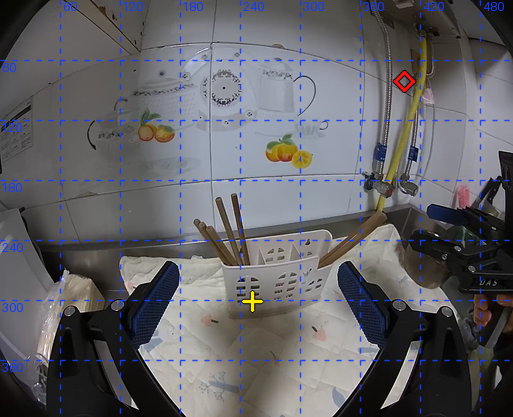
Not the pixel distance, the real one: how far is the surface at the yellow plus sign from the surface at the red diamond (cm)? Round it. 66
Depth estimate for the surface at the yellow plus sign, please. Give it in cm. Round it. 31
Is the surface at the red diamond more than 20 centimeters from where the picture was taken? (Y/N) Y
